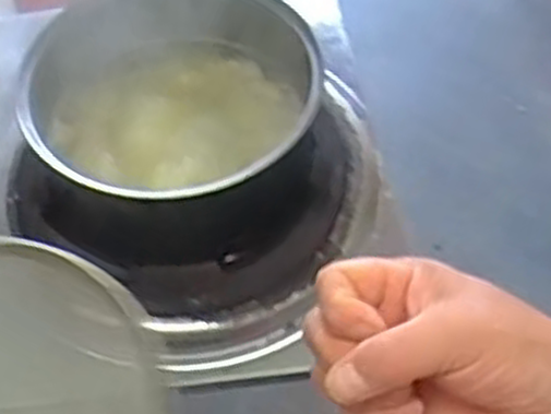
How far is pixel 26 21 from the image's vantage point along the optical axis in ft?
3.49

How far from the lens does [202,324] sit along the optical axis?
78.8 cm

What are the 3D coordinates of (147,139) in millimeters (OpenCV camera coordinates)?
(-124, -65, 811)

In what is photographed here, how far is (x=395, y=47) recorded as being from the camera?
6.550 ft

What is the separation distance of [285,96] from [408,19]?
1.24m

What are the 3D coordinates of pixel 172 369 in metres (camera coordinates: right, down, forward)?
(-0.096, 0.149, 0.777)

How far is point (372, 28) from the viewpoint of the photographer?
2024mm

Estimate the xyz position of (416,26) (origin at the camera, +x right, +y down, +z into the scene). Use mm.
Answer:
(314, -414, 2030)

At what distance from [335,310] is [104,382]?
0.20 meters

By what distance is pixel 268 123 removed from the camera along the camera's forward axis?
859 millimetres

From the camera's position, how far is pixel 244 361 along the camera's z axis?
2.597 feet

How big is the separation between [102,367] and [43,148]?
27.3 cm

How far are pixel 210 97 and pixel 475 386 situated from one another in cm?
56.8

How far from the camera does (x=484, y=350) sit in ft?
1.15

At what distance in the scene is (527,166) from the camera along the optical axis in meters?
1.81

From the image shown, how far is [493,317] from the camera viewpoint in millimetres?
359
